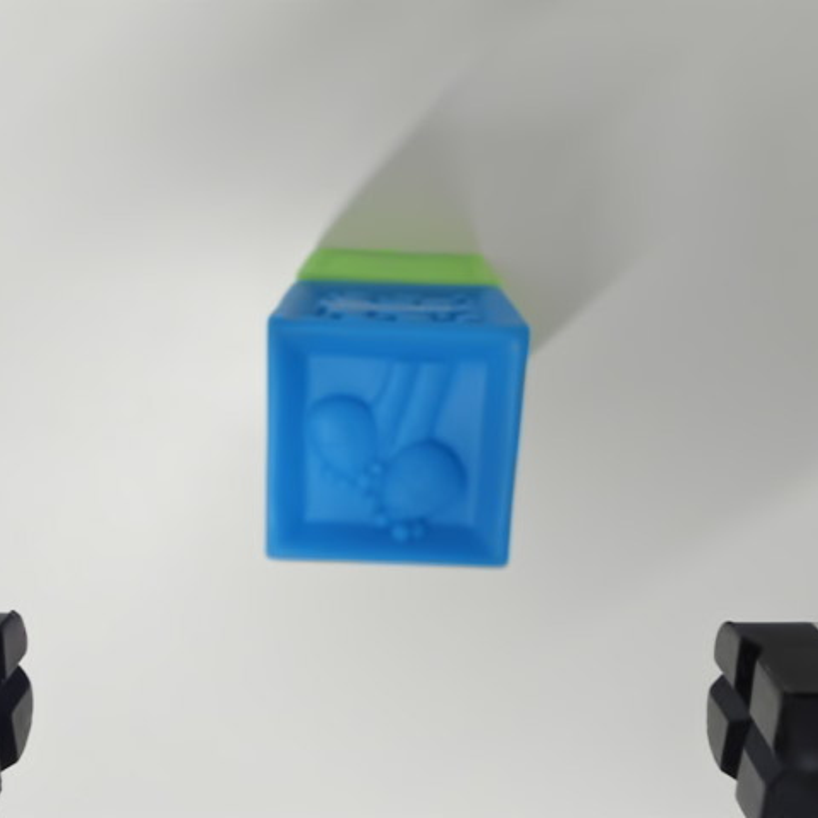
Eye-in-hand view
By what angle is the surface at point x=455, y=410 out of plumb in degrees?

88

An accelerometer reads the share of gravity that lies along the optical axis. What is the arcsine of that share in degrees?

72

